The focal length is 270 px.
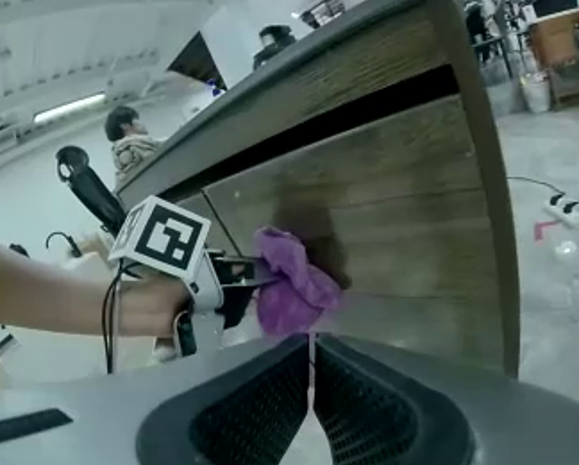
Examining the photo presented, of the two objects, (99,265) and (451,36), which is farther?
(99,265)

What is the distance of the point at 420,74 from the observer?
0.539 ft

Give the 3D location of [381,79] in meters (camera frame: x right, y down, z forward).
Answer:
(0.071, -0.119, 0.182)

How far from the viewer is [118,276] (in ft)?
0.777

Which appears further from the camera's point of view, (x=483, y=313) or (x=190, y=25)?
(x=190, y=25)

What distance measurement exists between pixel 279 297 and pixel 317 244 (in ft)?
0.267

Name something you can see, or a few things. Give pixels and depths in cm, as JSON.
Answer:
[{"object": "door", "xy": [408, 211], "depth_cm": 23.8}, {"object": "cloth", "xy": [293, 279], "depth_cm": 32.3}, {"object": "power strip", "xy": [562, 215], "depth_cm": 72.8}]

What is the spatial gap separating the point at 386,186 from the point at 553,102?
2.669m

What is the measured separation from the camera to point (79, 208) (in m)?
4.024

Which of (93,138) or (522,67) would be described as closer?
(522,67)

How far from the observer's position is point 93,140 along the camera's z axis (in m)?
4.129

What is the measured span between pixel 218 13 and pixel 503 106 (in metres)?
3.695

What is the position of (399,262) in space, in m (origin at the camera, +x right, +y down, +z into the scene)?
(0.117, 0.033, 0.277)

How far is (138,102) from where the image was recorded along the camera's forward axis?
4512 mm

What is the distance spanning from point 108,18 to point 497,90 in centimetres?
436.4

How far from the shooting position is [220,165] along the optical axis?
35.7 centimetres

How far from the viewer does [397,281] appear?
29.5 cm

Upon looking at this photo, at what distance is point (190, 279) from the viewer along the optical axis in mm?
246
